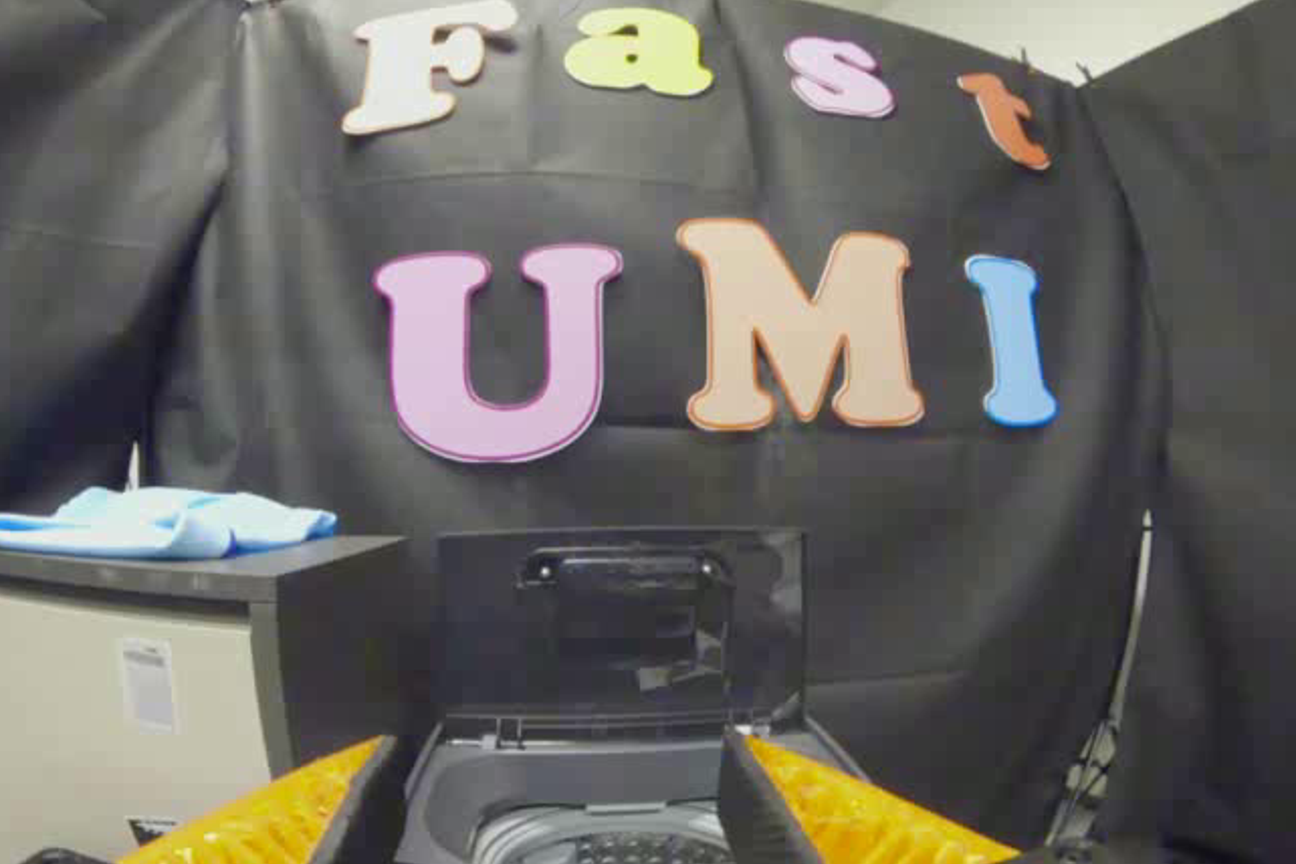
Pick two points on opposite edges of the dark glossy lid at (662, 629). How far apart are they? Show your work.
Actual size ≈ 33.8 cm
Edge pixels: (434, 637), (803, 625)
Size in pixels = sqrt((803 - 434)^2 + (637 - 625)^2) = 369 px
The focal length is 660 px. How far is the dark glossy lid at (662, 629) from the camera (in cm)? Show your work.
Distance = focal length * actual size / size in pixels = 660 * 33.8 / 369 = 60.5 cm
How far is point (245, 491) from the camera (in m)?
0.735
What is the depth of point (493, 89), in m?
0.774
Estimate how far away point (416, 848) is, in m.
0.358
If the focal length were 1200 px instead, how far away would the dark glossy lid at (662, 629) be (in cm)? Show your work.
Distance = focal length * actual size / size in pixels = 1200 * 33.8 / 369 = 109.9 cm
